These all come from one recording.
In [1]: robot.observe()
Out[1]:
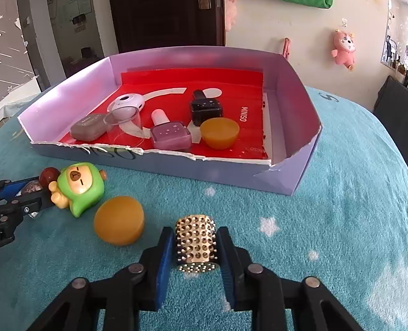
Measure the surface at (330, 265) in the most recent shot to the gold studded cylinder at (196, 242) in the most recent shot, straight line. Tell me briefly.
~9.6 centimetres
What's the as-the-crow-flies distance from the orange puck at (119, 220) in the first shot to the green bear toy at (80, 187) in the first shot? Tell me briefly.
Estimated: 4.3 centimetres.
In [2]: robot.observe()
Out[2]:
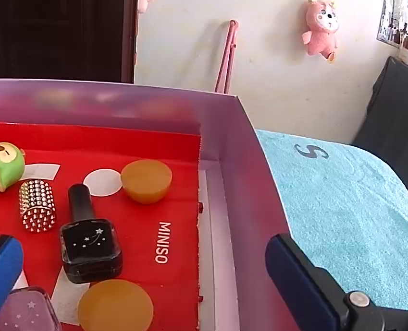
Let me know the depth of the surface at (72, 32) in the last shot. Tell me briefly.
79.9 centimetres or so.
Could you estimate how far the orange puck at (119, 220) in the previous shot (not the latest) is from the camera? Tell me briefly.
It's roughly 11.3 centimetres from the lens.
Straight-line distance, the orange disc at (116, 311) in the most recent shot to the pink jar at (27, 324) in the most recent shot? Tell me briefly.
Approximately 4.3 centimetres.
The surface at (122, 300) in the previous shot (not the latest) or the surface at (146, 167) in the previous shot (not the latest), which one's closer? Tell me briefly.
The surface at (122, 300) in the previous shot (not the latest).
